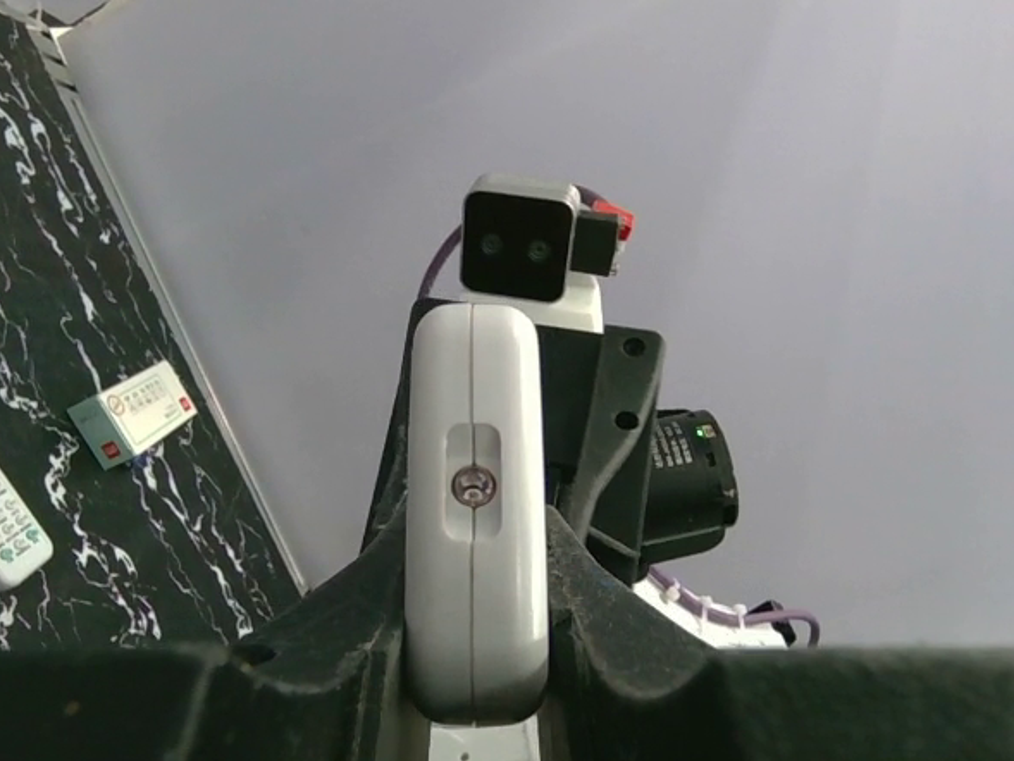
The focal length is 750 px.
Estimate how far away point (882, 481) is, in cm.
75.8
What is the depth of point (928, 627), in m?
0.786
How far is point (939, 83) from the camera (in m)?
0.672
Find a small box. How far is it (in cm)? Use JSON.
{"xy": [124, 420], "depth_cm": 58.4}
